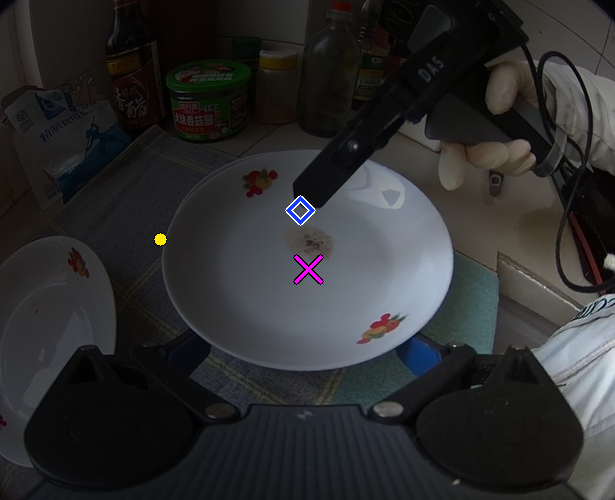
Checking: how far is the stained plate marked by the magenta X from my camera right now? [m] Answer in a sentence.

Seen from the camera, the stained plate marked by the magenta X lies at a depth of 0.185 m.

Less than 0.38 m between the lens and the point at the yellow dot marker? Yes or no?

Yes

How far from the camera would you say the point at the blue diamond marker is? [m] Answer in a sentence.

The distance between the lens and the point at the blue diamond marker is 0.216 m.

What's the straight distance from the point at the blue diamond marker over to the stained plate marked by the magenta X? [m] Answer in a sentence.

The Euclidean distance from the point at the blue diamond marker to the stained plate marked by the magenta X measures 0.054 m.

